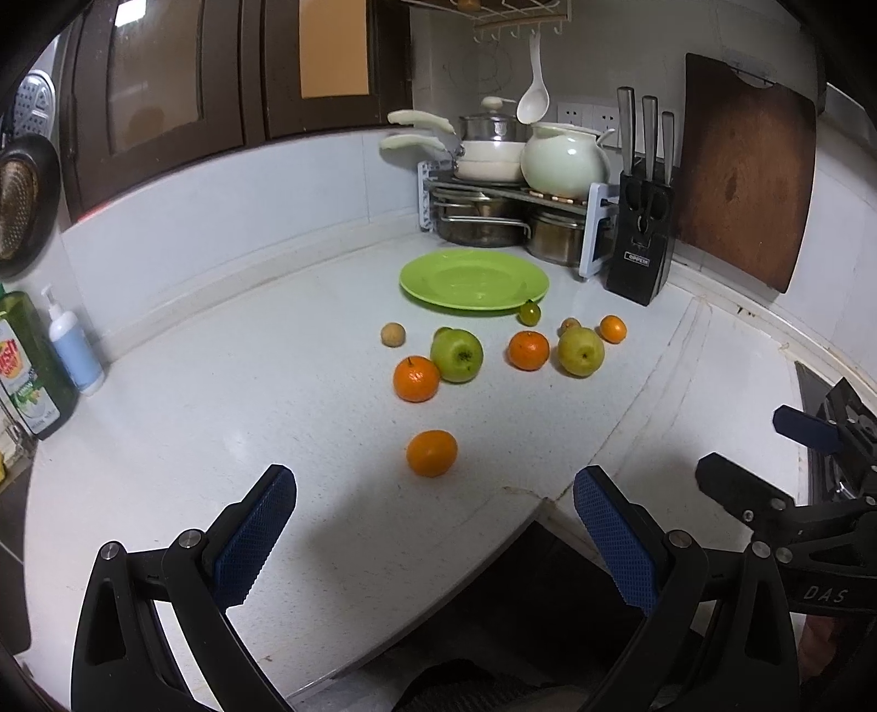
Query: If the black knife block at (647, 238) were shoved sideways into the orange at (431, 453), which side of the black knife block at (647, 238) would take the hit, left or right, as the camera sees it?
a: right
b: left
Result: b
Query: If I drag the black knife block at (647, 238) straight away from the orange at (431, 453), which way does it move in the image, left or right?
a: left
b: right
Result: b
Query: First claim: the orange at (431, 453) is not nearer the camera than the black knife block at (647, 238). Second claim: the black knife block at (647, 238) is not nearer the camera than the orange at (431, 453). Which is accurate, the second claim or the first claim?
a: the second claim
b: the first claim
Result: a
